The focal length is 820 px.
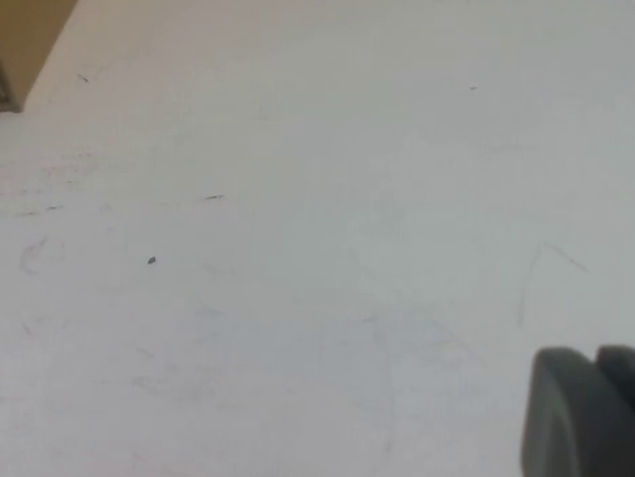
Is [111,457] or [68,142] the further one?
[68,142]

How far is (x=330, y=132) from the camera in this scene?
41.8 cm

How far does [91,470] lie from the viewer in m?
0.275

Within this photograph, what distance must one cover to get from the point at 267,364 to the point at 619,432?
0.221 metres

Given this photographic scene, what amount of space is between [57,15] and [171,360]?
323mm

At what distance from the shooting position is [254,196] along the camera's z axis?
15.09 inches

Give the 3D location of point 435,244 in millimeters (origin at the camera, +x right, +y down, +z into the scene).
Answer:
(49, 3, 343)

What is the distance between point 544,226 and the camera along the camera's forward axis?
13.54 inches

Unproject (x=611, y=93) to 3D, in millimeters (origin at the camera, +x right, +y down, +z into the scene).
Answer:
(142, -71, 414)

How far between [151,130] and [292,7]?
150 millimetres

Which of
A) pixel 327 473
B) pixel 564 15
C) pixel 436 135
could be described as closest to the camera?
pixel 327 473

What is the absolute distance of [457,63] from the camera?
1.490ft

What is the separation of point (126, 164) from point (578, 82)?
0.760ft

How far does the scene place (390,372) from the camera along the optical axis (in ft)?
0.964

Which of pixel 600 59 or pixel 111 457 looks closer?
pixel 111 457

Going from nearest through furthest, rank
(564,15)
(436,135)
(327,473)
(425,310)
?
(327,473) < (425,310) < (436,135) < (564,15)

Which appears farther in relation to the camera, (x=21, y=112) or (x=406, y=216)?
(x=21, y=112)

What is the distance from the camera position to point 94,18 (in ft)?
1.847

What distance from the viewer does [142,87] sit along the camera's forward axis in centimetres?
47.8

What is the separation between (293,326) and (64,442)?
0.094 meters

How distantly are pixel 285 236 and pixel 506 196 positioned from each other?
0.097 m

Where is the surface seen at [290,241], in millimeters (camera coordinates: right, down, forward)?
(-11, 1, 356)

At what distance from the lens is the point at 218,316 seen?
1.066 ft
